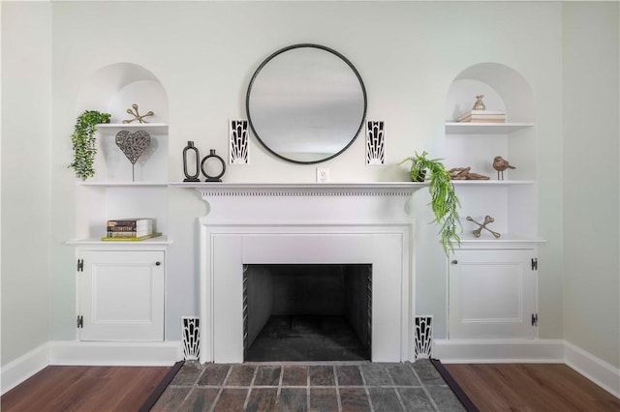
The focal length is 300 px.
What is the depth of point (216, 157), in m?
2.03
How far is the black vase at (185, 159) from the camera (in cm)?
200.8
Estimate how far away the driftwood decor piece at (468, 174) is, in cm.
217.4
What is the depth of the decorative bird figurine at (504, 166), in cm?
226.2
